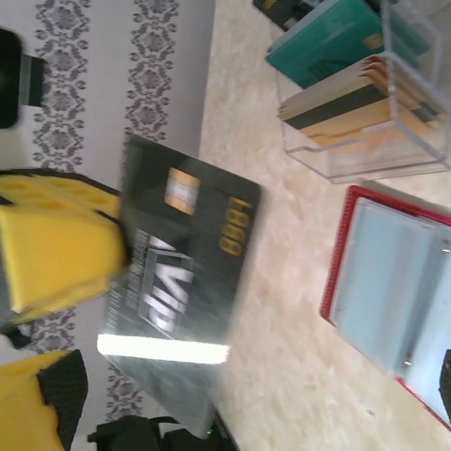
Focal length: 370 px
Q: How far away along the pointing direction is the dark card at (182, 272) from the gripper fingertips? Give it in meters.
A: approx. 0.024 m
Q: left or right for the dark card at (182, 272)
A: left
